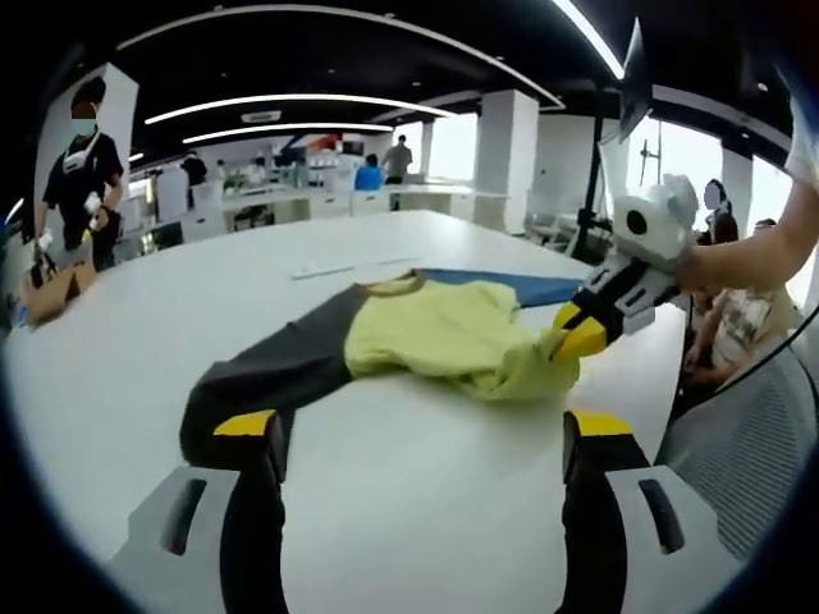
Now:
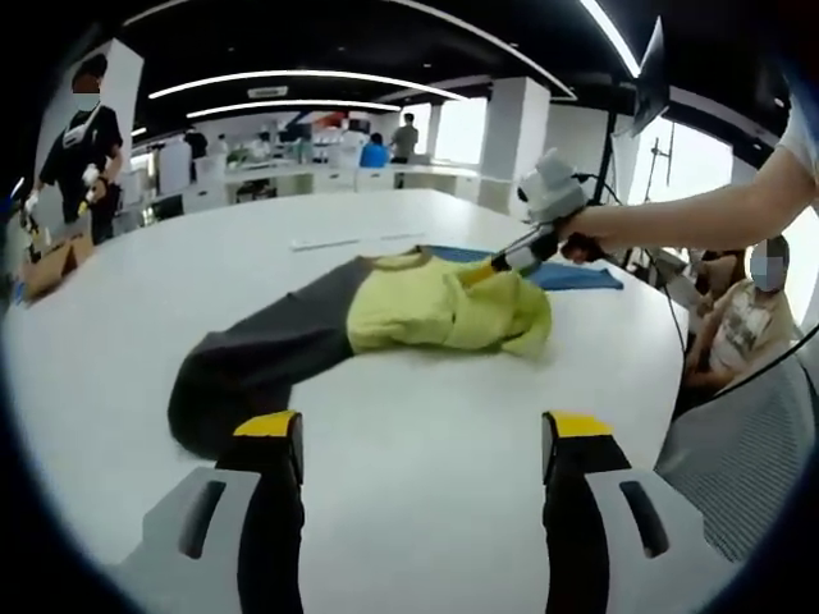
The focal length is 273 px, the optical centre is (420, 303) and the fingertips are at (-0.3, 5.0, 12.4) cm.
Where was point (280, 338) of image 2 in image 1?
[283, 366]
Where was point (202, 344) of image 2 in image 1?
[209, 374]
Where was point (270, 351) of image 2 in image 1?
[273, 378]
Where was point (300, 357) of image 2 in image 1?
[301, 383]
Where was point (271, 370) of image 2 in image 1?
[275, 396]
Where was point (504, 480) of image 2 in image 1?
[501, 494]
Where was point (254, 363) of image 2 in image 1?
[258, 391]
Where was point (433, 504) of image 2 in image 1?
[429, 518]
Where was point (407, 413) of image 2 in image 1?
[404, 434]
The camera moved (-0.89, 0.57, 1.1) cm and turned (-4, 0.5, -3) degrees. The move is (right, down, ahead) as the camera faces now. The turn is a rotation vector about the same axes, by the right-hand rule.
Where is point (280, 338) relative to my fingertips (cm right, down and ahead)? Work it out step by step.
Same point in image 1: (283, 366)
Lens distortion: too large to triangulate
Estimated depth ≈ 22.9 cm
Right of the camera ≈ -13.0 cm
Down from the camera ≈ 3.3 cm
Offset = (right, down, depth) - fingertips = (-13.0, 3.3, 22.9) - (-0.3, 5.0, 12.4) = (-12.7, -1.7, 10.5) cm
Would the fingertips close on that exact spot? no
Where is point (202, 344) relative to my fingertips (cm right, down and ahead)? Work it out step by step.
Same point in image 1: (209, 374)
Lens distortion: too large to triangulate
Estimated depth ≈ 18.7 cm
Right of the camera ≈ -19.9 cm
Down from the camera ≈ 3.8 cm
Offset = (right, down, depth) - fingertips = (-19.9, 3.8, 18.7) - (-0.3, 5.0, 12.4) = (-19.6, -1.2, 6.3) cm
Would the fingertips close on that exact spot? no
